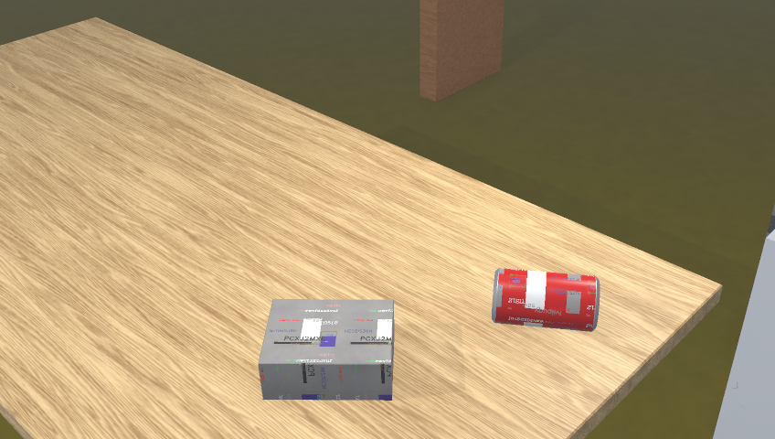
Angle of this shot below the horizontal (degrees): 33
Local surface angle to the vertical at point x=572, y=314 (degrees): 12
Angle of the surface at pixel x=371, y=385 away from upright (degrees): 0
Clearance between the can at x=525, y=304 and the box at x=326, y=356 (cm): 11.5
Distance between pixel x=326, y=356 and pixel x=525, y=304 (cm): 24.3
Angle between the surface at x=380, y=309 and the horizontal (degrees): 0
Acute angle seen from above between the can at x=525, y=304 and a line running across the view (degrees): 10
